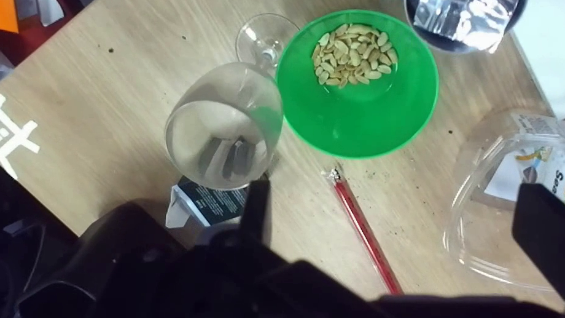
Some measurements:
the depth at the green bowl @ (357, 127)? 19.4 inches
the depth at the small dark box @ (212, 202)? 21.3 inches
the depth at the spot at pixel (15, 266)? 51.7 inches
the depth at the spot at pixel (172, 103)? 22.1 inches
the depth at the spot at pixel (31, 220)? 53.3 inches
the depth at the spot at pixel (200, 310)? 4.6 inches
